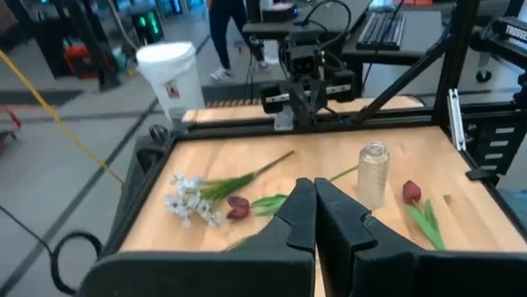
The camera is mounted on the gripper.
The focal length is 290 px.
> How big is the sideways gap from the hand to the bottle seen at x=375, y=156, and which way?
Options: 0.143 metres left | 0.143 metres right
0.143 metres right
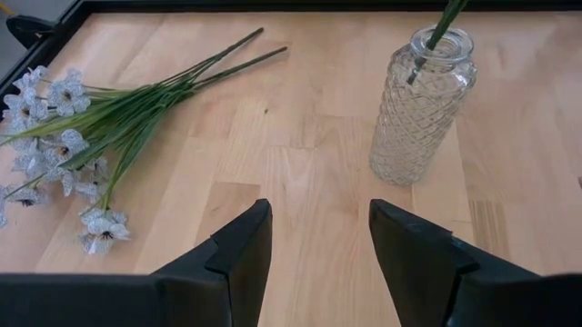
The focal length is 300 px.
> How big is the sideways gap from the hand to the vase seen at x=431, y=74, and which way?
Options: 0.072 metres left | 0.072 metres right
0.072 metres right
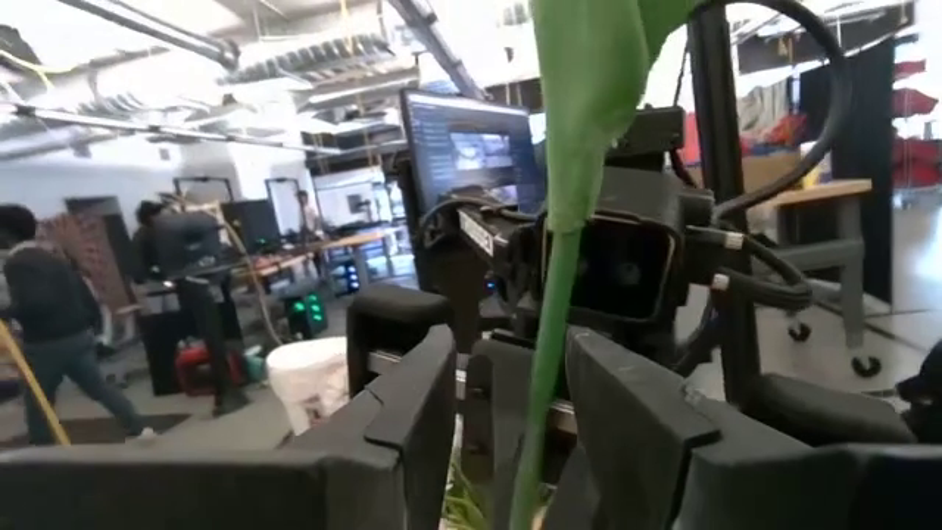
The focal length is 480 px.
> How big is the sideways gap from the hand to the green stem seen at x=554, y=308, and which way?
0.012 metres right.
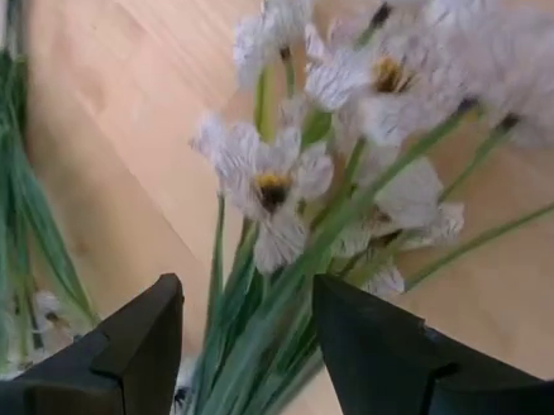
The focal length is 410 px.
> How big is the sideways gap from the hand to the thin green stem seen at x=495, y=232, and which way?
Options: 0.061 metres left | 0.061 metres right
0.061 metres right
